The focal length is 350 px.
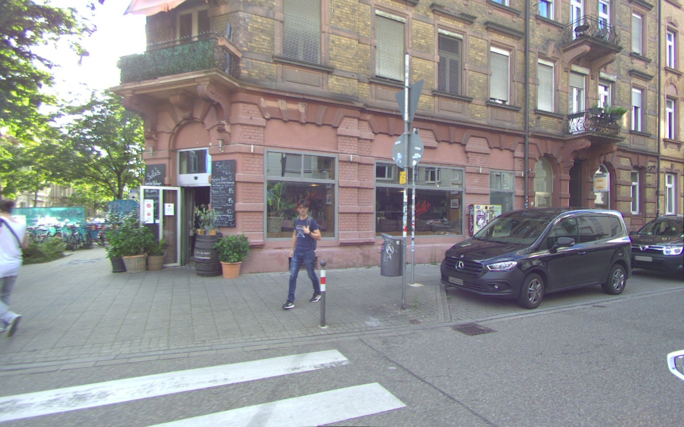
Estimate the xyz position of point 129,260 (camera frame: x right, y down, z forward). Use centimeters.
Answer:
(-518, 103, 846)

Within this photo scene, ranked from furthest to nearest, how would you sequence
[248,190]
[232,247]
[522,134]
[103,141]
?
[103,141]
[522,134]
[248,190]
[232,247]

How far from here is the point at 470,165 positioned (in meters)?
12.1

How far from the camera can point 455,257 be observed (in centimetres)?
685

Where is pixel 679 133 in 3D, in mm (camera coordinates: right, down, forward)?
(17652, -4182, 18460)

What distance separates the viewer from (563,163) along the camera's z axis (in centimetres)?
1395

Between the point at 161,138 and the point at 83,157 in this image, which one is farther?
the point at 83,157

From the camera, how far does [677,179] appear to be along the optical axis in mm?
18426

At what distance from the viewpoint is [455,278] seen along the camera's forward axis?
6672mm

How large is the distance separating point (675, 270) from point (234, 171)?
491 inches

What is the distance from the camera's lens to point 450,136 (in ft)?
38.5

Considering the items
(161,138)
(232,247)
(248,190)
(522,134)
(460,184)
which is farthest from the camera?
(522,134)

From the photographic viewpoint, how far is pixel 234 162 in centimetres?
861

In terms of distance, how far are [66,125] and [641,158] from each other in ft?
134

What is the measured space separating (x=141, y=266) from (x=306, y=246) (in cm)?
504

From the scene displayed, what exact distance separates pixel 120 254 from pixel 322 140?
5.75 metres

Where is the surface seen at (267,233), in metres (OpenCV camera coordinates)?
(-1.97, 0.43, 9.00)

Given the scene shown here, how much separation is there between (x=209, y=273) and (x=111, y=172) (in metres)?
35.1

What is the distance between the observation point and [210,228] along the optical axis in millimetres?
8146

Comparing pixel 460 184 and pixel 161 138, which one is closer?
pixel 161 138

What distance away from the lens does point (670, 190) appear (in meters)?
18.3

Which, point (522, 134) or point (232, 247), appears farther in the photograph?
point (522, 134)

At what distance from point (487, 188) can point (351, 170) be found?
17.8ft
